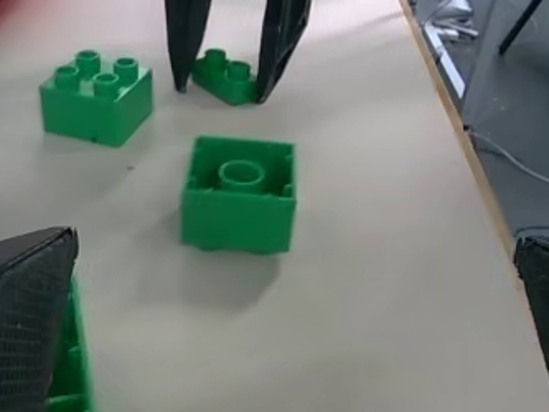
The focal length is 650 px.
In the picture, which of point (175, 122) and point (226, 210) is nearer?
point (226, 210)

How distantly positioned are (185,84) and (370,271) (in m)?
0.12

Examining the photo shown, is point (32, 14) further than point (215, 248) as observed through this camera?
Yes

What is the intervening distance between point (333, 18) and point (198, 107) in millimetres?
127

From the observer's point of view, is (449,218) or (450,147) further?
(450,147)

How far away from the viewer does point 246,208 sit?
17.8cm

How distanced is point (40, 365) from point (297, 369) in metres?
0.08

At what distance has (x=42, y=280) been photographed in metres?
0.09

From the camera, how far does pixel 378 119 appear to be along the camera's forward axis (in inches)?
10.36

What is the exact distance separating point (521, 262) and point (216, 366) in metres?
0.08

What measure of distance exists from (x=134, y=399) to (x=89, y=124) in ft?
0.38

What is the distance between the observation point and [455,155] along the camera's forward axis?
0.807ft

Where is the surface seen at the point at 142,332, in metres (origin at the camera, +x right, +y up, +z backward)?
(-0.033, -0.032, -0.163)

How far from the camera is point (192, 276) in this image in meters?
0.18

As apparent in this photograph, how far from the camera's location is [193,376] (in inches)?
6.04

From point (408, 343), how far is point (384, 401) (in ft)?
0.07

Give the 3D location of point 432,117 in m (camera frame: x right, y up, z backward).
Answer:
(0.064, 0.036, -0.269)

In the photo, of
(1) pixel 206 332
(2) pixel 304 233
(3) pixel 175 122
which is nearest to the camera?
(1) pixel 206 332

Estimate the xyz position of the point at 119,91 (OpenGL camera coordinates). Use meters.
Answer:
(-0.054, 0.040, -0.227)

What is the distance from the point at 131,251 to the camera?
18.8cm

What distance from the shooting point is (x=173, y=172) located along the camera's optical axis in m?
0.22

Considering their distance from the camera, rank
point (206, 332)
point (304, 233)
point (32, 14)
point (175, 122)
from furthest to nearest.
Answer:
1. point (32, 14)
2. point (175, 122)
3. point (304, 233)
4. point (206, 332)

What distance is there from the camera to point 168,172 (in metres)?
0.22
